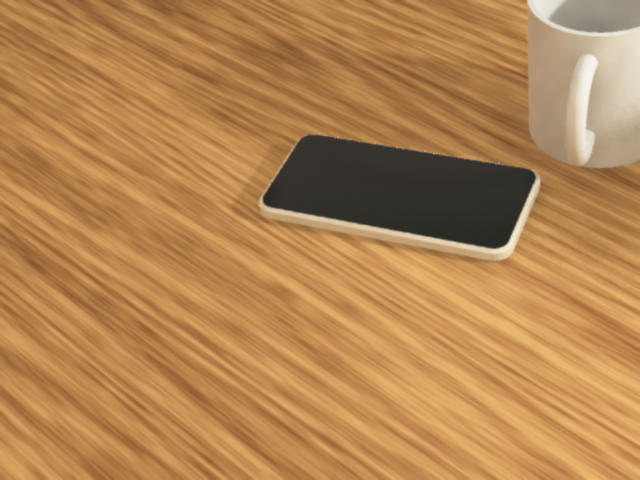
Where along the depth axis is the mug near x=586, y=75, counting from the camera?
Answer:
62.5 centimeters
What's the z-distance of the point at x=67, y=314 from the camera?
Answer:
65.4 centimeters
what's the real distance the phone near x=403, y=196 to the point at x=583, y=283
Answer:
11.0 centimeters
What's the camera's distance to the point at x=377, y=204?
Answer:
67.4 centimeters
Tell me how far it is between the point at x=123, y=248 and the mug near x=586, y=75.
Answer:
26.2 centimeters
